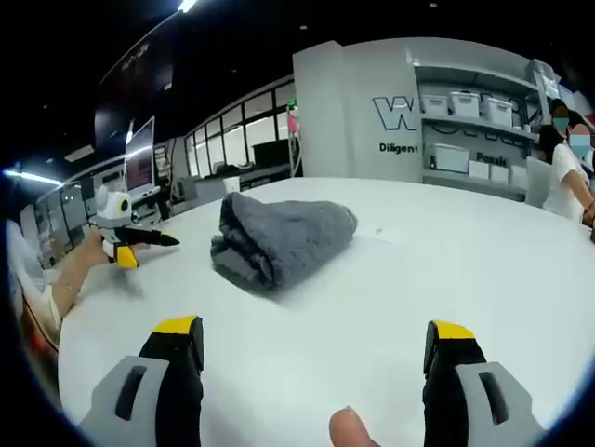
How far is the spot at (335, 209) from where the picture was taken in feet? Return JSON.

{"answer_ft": 1.0}

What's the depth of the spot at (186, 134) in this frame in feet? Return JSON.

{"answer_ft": 17.0}

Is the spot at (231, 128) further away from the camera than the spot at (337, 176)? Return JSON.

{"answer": true}

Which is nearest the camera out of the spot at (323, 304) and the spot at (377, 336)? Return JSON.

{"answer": "spot at (377, 336)"}

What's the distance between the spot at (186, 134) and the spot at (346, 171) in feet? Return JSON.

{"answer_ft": 19.4}

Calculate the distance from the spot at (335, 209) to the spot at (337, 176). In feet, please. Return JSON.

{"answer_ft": 8.2}

